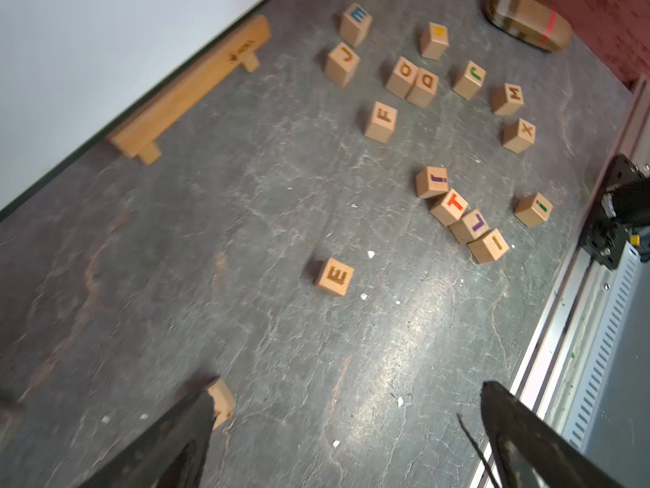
the surface at x=162, y=378 distance from viewpoint (centimetres) ... 26.9
front-most of the surface at x=170, y=362, the surface at x=621, y=435 ... surface at x=170, y=362
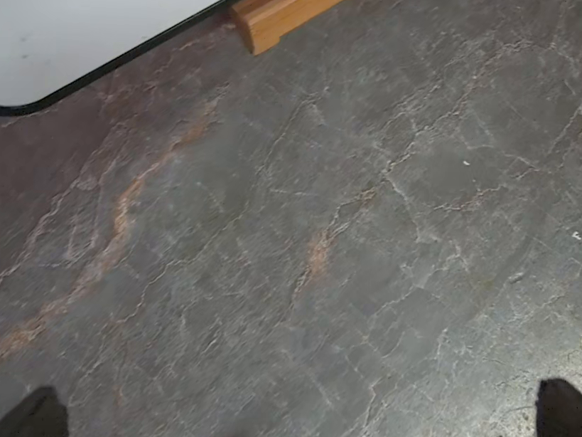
the surface at x=250, y=388 distance from viewpoint (centimetres) ... 27.6
front-most of the surface at x=253, y=7, the surface at x=20, y=369 ... surface at x=253, y=7
